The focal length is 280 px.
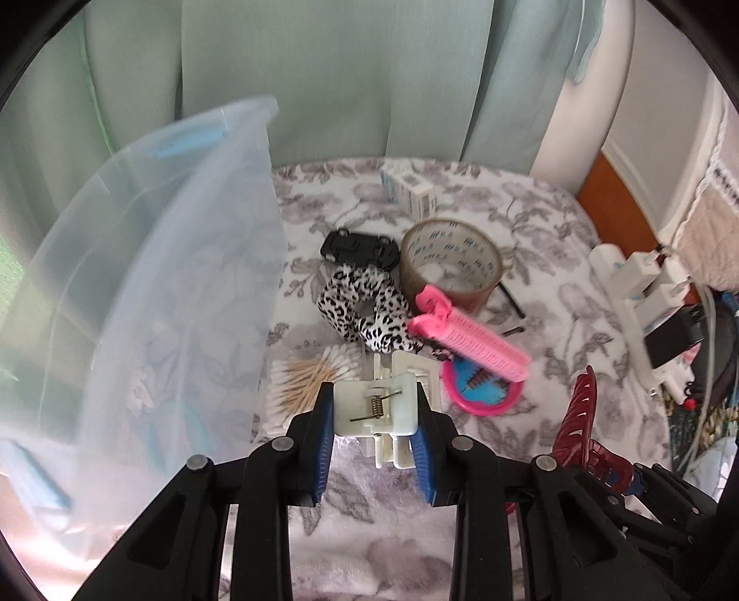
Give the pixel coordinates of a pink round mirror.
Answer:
[480, 397]

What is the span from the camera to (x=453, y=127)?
11.67 inches

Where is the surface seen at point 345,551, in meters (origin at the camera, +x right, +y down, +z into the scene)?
(-0.016, 0.166, 0.150)

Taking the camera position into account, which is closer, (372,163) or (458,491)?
(458,491)

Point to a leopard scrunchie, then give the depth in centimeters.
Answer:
(364, 305), 21.2 centimeters

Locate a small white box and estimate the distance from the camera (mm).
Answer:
(408, 189), 271 mm

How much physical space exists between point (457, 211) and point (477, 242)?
0.103m

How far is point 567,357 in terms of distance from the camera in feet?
0.713

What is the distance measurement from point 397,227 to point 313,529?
0.298 m

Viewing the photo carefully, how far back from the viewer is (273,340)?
24.0cm

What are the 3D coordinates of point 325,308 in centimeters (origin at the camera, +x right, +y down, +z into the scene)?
(-3.3, -0.7, 21.8)

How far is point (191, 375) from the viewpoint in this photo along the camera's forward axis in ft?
0.390

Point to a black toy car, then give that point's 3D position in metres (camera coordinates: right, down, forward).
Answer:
(360, 245), at (-0.007, -0.066, 0.259)

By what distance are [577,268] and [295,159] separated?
40.3cm

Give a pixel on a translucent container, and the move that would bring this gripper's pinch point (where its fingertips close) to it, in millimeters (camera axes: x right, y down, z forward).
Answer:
(138,286), offset (-76, -45, -59)

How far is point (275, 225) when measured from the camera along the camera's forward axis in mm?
246

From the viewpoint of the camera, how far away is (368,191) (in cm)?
33.8

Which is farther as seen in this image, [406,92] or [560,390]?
[406,92]

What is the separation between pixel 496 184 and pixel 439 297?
0.276 meters

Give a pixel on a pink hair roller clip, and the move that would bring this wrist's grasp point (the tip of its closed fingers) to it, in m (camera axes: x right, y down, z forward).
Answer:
(471,333), offset (0.072, -0.023, 0.058)

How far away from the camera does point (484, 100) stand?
0.839 ft

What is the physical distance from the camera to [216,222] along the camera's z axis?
4.98 inches

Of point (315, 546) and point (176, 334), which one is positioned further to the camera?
point (315, 546)
